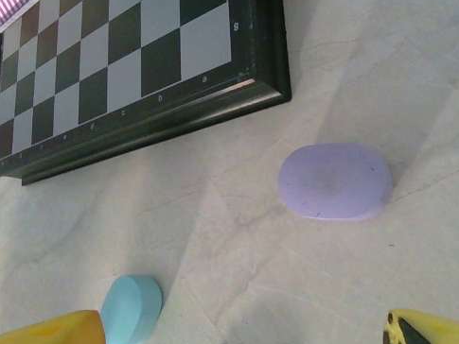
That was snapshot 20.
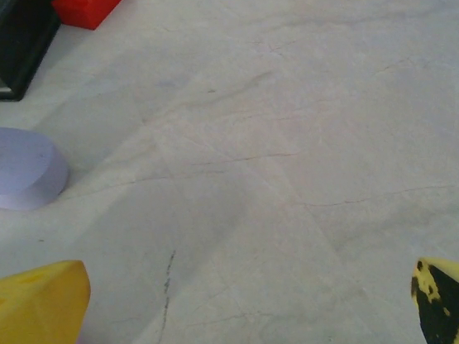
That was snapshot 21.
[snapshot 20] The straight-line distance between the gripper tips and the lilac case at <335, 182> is 4.5in.
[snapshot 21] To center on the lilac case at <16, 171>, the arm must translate left.
